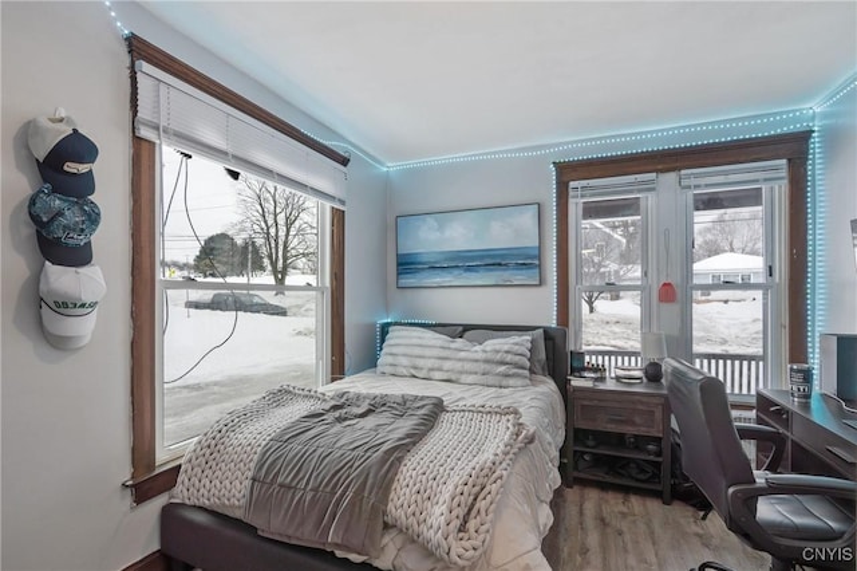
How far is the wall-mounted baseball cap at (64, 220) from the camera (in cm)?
139.9
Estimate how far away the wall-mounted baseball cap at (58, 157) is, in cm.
139.6
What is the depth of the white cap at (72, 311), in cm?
141.1
